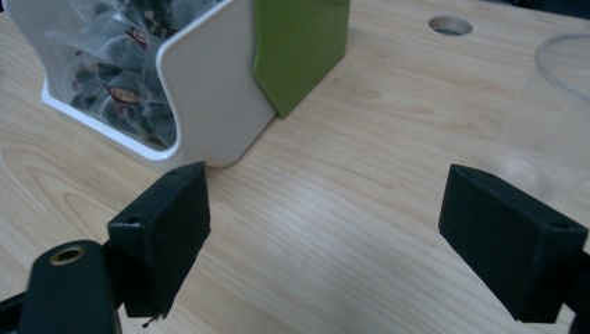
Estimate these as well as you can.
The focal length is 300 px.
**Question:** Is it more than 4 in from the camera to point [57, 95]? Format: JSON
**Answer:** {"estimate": true}

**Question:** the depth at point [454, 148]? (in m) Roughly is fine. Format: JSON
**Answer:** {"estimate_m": 0.24}

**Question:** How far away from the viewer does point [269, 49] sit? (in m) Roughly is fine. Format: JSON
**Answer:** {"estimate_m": 0.20}

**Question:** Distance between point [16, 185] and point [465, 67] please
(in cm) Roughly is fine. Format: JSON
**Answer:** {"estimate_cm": 42}

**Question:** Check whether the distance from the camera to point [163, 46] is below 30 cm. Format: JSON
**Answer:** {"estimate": true}

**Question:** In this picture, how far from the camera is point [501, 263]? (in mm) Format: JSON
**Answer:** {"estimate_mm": 72}

